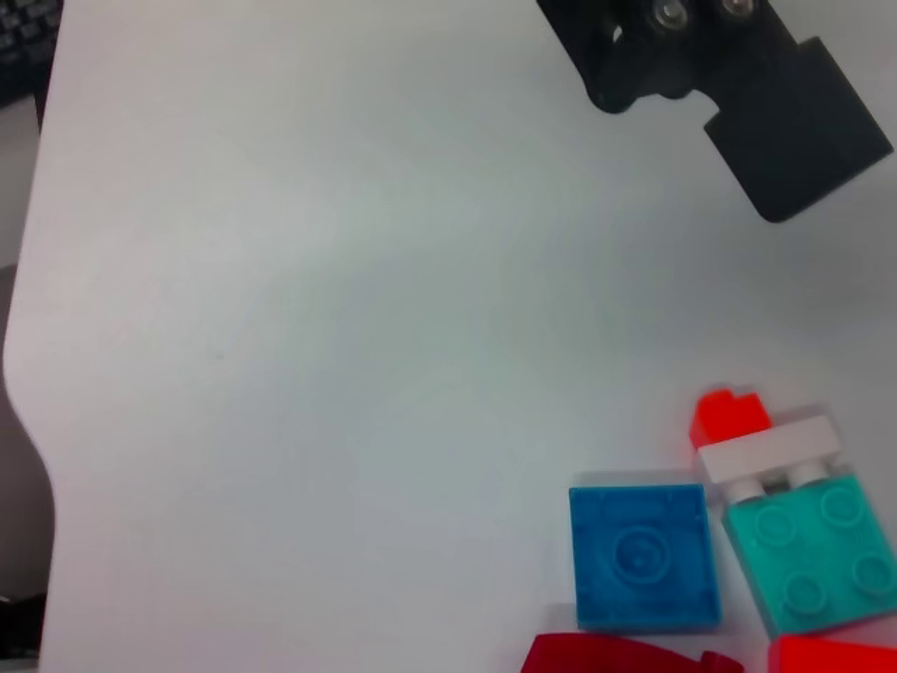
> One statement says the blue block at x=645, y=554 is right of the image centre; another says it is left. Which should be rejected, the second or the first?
the second
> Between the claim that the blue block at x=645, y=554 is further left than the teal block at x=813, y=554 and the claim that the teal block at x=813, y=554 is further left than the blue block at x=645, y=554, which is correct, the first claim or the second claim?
the first claim
